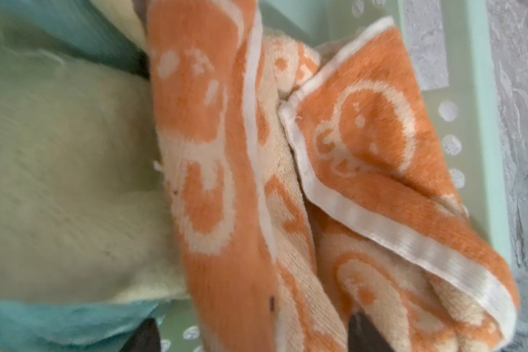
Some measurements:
Needed: the hand-frame displacement taking the fingertips to the mint-green basket at pixel x=473, y=90. In mm, please.
Answer:
The fingertips need to go 102 mm right, 36 mm up and 85 mm forward.
Needed: the hand-frame displacement taking the fingertips to the cartoon towel at pixel x=213, y=120. In mm, please.
Answer:
The fingertips need to go 10 mm left, 51 mm up and 21 mm forward.
